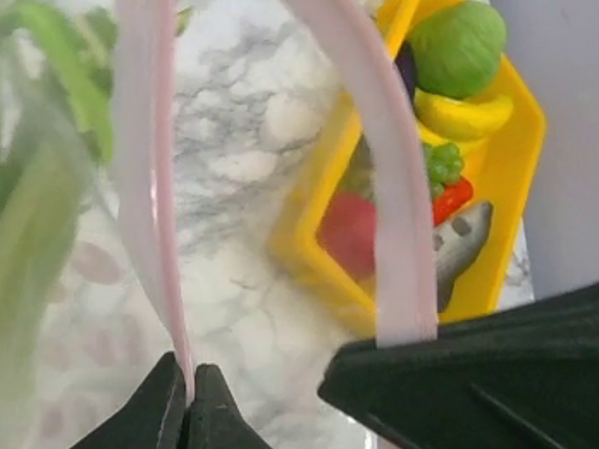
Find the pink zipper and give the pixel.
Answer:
(148, 131)

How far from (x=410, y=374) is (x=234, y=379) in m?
0.373

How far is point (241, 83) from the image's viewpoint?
1.903 ft

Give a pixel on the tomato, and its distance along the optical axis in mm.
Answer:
(350, 234), 542 mm

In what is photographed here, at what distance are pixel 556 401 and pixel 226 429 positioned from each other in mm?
94

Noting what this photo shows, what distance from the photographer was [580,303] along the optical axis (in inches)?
6.63

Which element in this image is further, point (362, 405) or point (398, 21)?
point (398, 21)

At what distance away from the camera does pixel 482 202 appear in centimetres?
72.2

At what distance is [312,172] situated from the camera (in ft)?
1.927

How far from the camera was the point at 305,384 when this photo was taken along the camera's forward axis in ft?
1.876

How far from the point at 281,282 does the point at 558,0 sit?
0.549m

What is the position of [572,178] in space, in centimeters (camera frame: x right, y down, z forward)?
(33.1, -5.4, 87.7)

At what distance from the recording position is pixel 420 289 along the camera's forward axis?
0.169 meters

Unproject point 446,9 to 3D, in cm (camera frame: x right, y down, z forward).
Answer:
(14.3, -21.0, 71.0)

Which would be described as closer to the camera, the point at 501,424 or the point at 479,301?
the point at 501,424

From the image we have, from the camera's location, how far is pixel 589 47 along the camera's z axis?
859 millimetres

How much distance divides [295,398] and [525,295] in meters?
0.414

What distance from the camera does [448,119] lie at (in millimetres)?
696

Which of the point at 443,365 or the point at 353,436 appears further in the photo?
the point at 353,436
